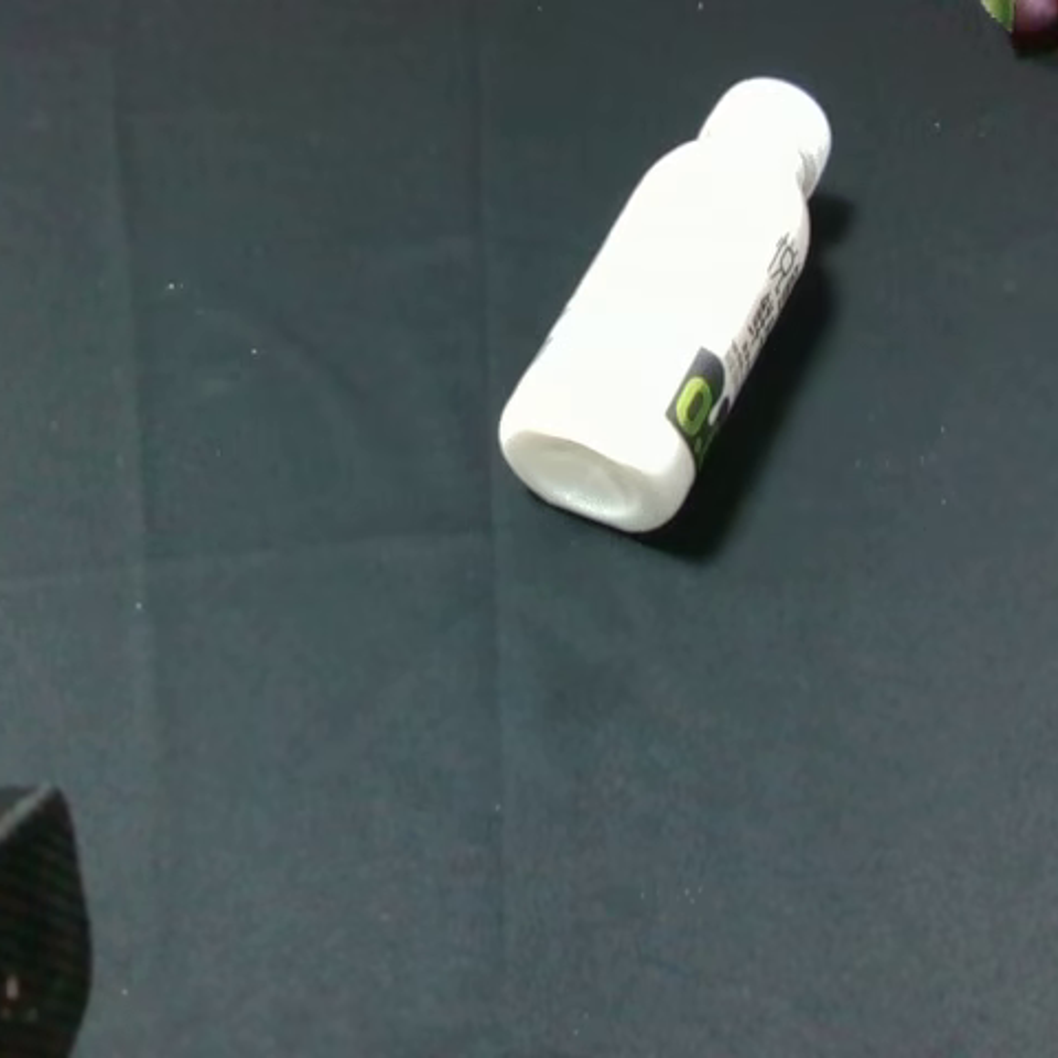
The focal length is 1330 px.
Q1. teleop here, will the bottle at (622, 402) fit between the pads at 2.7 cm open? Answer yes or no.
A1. no

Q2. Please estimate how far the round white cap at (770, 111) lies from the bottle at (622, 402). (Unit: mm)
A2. The distance from the round white cap at (770, 111) to the bottle at (622, 402) is 121 mm.

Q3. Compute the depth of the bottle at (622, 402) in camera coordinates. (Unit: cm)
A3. The bottle at (622, 402) sits 36.5 cm from the camera.

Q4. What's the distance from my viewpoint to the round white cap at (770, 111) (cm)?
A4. From where the picture was taken, the round white cap at (770, 111) is about 42.0 cm away.

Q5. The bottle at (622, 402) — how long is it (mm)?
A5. Taking its longest dimension, the bottle at (622, 402) measures about 155 mm.

